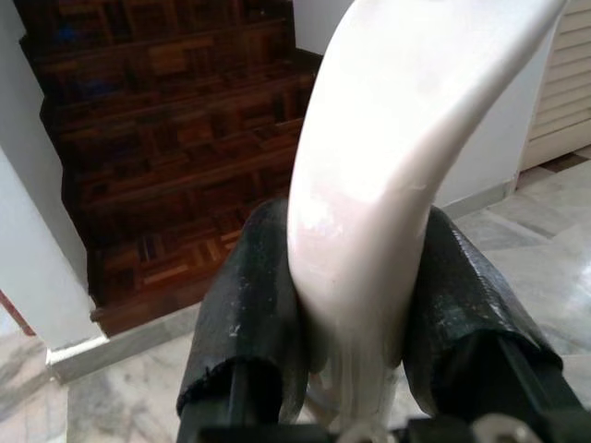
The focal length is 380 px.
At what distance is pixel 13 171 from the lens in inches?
28.81

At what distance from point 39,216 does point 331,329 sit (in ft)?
2.989

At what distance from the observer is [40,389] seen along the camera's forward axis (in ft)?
3.184

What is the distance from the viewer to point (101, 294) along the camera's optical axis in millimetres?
964

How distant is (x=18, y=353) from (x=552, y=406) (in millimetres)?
1367

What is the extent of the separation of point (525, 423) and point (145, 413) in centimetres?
99.7

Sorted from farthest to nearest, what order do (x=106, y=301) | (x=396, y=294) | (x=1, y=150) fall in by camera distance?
(x=106, y=301), (x=1, y=150), (x=396, y=294)

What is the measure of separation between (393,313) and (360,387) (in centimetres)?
1.8

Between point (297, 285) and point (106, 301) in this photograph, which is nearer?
point (297, 285)

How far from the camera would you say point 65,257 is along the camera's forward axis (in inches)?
33.35

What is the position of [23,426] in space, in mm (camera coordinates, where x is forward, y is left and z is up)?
(893, 650, -503)

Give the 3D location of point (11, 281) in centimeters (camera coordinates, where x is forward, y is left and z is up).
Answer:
(81.9, 62.7, -14.5)

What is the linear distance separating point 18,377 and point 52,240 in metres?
0.480

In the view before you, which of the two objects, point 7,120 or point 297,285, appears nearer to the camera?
point 297,285

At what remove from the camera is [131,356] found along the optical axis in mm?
1014

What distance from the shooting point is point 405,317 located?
0.065 m

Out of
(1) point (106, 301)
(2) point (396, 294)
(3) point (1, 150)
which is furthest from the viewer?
(1) point (106, 301)

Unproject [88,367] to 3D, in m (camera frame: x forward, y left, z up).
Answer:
(0.973, 0.545, -0.398)

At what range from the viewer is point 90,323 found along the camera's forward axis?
3.062ft

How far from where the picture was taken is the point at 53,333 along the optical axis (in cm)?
90.7

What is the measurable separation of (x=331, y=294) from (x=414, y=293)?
1.5 cm

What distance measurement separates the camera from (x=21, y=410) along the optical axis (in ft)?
3.050

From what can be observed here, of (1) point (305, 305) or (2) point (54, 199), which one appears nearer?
(1) point (305, 305)
